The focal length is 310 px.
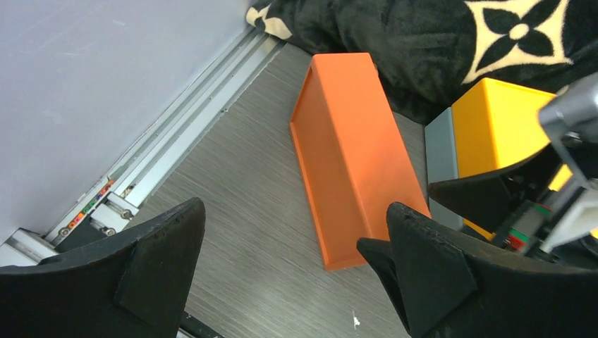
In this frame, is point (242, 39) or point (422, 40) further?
point (242, 39)

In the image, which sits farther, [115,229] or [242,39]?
[242,39]

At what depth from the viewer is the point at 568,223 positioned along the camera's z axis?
0.139 metres

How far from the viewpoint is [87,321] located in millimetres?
67

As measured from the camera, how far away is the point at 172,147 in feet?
1.497

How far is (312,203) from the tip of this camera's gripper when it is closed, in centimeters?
28.4

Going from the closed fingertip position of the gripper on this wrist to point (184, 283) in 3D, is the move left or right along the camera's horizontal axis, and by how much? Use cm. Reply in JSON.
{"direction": "left", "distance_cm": 4.4}

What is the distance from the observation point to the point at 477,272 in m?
0.074

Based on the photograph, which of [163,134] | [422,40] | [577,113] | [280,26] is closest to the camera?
[577,113]

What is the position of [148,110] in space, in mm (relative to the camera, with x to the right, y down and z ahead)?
(-227, -92, 458)

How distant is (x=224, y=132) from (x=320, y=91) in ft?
0.623

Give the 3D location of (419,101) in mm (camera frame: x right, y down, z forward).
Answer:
(208, -120, 522)

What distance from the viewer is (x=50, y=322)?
0.059 metres

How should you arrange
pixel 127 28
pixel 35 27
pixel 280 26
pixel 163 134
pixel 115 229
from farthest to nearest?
pixel 280 26 → pixel 163 134 → pixel 115 229 → pixel 127 28 → pixel 35 27

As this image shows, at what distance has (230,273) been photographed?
0.391 m

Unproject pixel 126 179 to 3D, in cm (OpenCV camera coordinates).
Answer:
(-24.7, 1.3, 43.4)

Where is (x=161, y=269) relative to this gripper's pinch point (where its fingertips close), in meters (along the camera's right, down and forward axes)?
(-0.043, 0.015, -0.049)

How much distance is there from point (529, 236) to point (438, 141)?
37.5cm

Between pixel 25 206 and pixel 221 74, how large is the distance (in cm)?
33.0

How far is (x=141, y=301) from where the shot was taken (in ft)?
0.290

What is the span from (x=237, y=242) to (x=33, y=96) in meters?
0.265

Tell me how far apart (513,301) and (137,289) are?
9.4 centimetres

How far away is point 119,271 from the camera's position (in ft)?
0.256

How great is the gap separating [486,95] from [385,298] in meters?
0.304

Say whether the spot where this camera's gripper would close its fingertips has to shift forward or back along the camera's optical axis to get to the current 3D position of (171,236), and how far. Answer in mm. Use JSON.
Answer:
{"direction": "back", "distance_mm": 41}

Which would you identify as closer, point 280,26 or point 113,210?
point 113,210

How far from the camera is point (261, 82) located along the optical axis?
506 mm
